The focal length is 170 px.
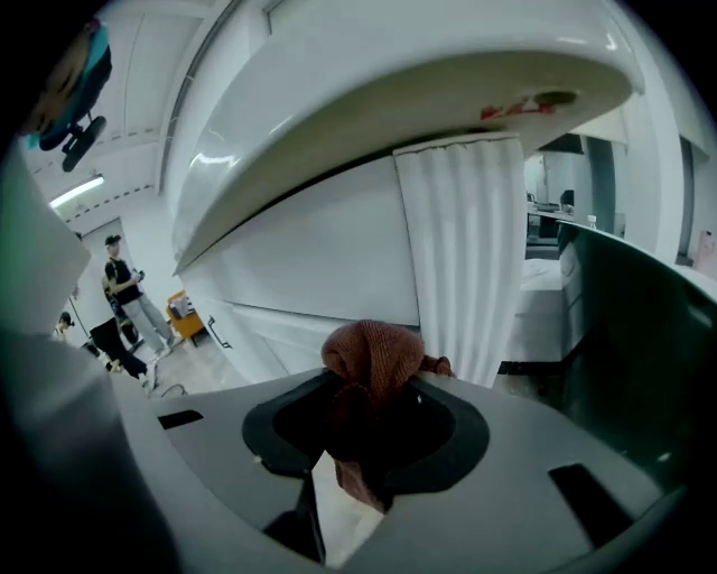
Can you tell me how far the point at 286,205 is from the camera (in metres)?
0.089

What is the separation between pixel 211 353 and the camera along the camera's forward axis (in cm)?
126.3

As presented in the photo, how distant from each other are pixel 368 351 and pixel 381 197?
0.257 ft

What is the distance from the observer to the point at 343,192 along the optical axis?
7.5 centimetres

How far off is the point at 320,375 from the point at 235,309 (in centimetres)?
22.4

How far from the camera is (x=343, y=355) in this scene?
0.089m

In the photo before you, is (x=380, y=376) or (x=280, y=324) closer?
(x=380, y=376)

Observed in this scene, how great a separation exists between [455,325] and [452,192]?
0.067 metres

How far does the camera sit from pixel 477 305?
0.075 m

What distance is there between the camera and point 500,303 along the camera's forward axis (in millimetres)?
71

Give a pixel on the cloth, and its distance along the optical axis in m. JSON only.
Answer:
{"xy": [375, 357], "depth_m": 0.087}

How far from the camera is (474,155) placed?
46 mm

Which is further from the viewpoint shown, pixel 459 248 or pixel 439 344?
pixel 439 344

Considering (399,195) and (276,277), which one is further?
(276,277)

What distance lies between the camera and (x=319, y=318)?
0.438 ft

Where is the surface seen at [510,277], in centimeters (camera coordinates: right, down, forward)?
(7.3, -0.4, 6.9)

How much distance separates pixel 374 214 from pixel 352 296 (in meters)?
0.052

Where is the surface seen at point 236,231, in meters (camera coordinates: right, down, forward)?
(-0.115, -0.049, 0.130)

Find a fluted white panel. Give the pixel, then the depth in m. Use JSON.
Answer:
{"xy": [464, 259], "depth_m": 0.068}
